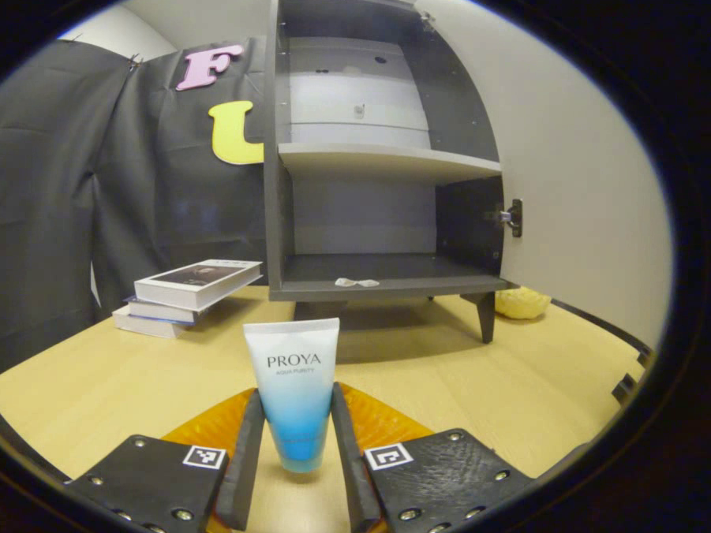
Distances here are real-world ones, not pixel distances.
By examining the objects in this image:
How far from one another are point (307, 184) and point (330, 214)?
0.091 ft

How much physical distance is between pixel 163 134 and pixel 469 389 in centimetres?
32.8

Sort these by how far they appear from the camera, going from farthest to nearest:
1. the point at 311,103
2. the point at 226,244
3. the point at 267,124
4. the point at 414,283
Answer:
1. the point at 226,244
2. the point at 311,103
3. the point at 414,283
4. the point at 267,124

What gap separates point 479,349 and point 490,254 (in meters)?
0.057

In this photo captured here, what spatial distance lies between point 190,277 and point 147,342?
5.1 centimetres

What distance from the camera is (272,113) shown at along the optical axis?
0.240ft

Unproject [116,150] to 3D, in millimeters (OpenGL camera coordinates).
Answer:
(-243, 148, -148)

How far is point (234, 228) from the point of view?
0.669 feet

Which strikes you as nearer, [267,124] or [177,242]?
[267,124]

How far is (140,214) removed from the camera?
0.175 metres

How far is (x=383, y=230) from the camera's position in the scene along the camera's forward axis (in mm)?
171

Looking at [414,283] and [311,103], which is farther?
[311,103]

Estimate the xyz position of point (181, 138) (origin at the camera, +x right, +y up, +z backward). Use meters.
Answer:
(-0.162, 0.148, -0.174)

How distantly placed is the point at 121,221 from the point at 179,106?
0.155 m

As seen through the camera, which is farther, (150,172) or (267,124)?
(150,172)

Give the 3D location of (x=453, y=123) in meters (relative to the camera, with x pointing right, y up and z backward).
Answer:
(0.070, 0.102, -0.131)

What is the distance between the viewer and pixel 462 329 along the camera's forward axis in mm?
143

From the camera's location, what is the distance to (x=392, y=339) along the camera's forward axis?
0.431 feet

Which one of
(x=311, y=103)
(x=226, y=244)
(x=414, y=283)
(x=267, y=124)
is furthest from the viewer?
(x=226, y=244)

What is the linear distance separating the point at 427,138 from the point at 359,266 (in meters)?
0.127

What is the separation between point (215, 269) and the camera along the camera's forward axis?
0.143m

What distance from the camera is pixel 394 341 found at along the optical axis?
0.426 ft

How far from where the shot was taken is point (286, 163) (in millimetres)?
97
